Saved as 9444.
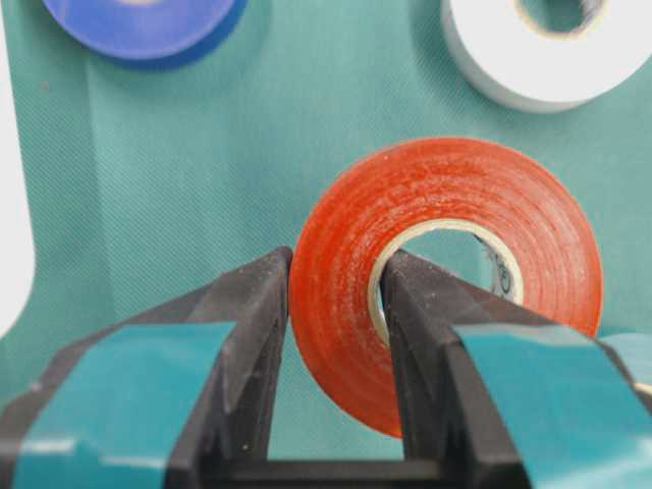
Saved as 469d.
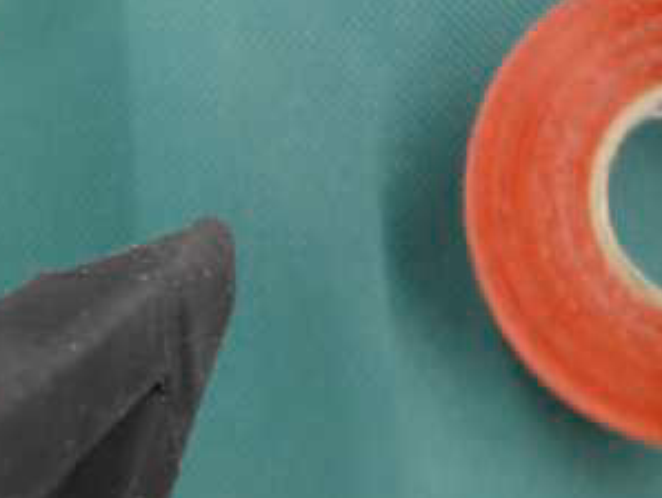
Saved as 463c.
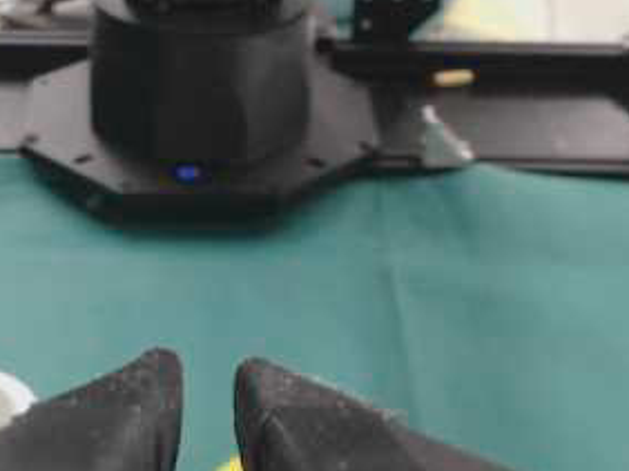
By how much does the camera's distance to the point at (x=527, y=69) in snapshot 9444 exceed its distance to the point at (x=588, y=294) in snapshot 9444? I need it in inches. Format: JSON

{"value_in": 3.5}

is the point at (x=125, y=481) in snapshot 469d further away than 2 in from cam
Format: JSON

{"value": true}

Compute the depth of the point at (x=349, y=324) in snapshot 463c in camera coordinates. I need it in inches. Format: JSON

{"value_in": 28.9}

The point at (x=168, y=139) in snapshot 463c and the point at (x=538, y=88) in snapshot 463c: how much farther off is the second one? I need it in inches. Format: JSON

{"value_in": 8.4}

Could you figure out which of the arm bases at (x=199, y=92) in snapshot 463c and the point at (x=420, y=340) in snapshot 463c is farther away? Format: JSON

{"value": "arm bases at (x=199, y=92) in snapshot 463c"}

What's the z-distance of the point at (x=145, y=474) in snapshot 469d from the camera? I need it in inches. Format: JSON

{"value_in": 5.6}

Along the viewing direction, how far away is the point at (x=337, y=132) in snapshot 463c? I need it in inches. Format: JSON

{"value_in": 35.9}

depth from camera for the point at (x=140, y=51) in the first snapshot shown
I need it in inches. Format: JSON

{"value_in": 8.8}

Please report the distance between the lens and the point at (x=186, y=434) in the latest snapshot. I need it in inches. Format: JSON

{"value_in": 24.7}

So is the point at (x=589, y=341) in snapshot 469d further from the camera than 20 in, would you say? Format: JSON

{"value": false}

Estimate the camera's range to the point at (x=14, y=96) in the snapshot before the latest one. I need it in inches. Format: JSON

{"value_in": 9.2}

